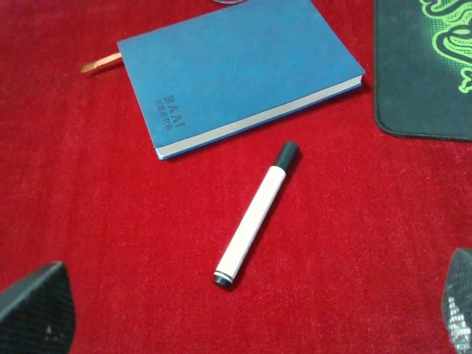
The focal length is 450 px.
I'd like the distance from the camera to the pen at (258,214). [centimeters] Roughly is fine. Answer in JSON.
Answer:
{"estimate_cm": 39}
